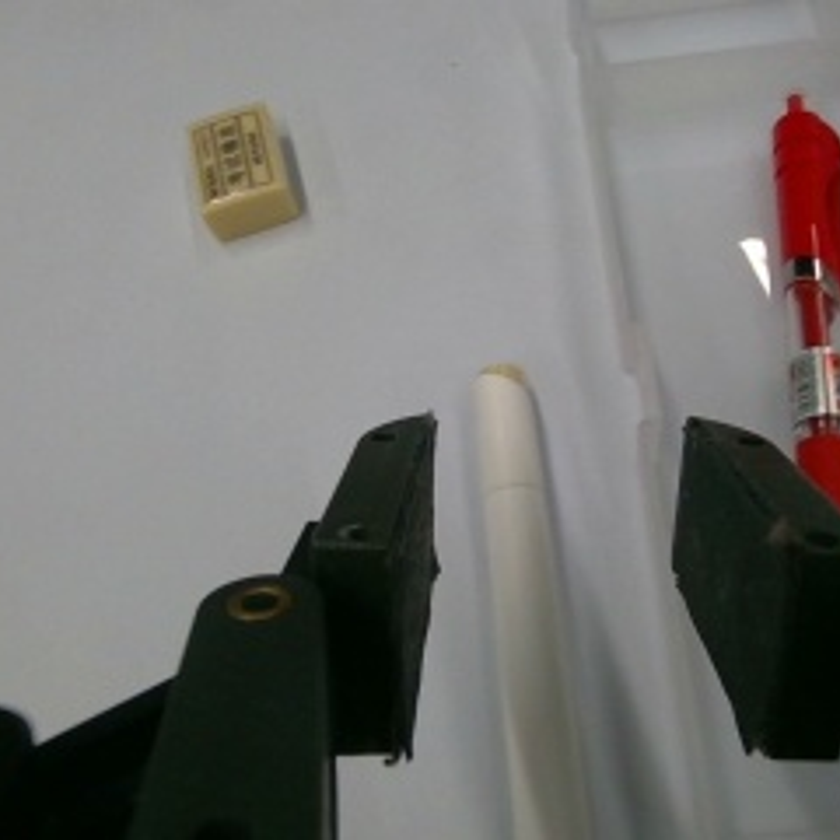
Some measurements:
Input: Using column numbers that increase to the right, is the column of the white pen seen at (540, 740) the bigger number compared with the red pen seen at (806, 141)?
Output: No.
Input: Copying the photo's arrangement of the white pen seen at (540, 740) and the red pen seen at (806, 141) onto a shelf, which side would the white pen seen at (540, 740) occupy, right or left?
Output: Left.
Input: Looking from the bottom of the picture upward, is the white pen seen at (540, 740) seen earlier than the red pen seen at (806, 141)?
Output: Yes.
